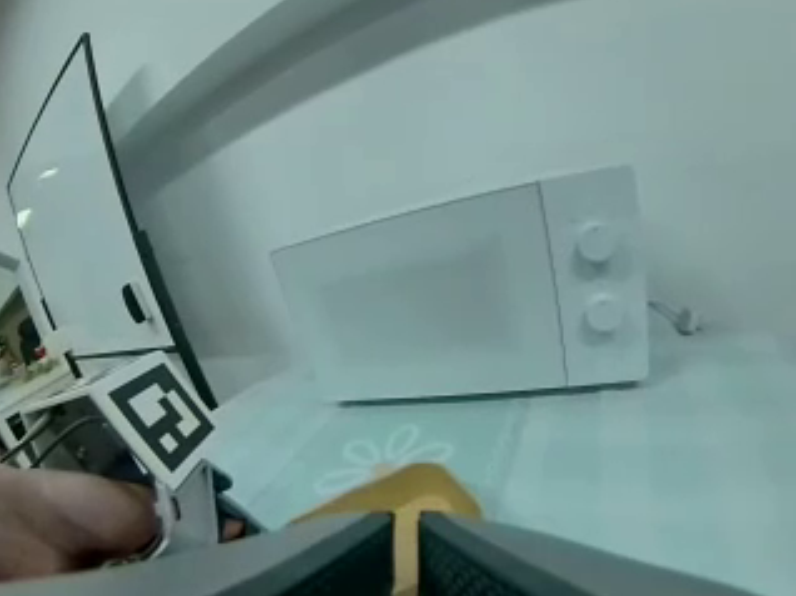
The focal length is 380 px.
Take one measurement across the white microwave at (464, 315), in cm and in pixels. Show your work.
Physical size ≈ 23.7 cm
Edges: (451, 201), (474, 393)
Size in pixels = √((474 - 451)² + (393 - 201)²) = 193 px
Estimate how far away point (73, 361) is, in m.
1.481
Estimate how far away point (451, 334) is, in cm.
45.7
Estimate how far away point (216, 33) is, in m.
0.657
